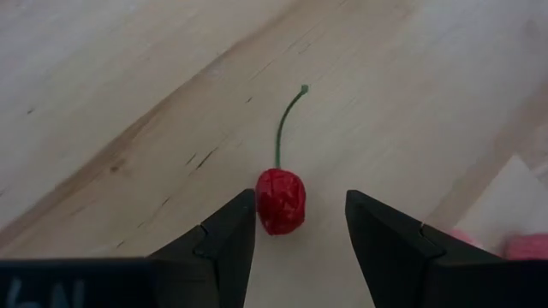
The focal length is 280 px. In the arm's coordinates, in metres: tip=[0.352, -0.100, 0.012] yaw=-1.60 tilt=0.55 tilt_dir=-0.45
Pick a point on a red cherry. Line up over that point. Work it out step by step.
Red cherry: at (281, 201)
Going straight down, the gripper lands at: (299, 204)
Gap right in the picture ≈ -0.008 m
Gap up in the picture ≈ 0.002 m
Picture right, in the arm's axes = (cos(yaw), sin(yaw)) = (cos(-1.60), sin(-1.60)) = (-0.029, -1.000)
Picture up, in the arm's axes = (-sin(yaw), cos(yaw)) = (1.000, -0.029)
Move = gap right · picture right + gap up · picture up = -0.008 · (-0.029, -1.000) + 0.002 · (1.000, -0.029) = (0.002, 0.008) m
New position = tip + move = (0.352, -0.100) + (0.002, 0.008) = (0.354, -0.092) m
Length of the move = √(0.002² + 0.008²) = 0.008 m
Lined up to begin with (within 0.02 m)? 0.008 < 0.02, so yes
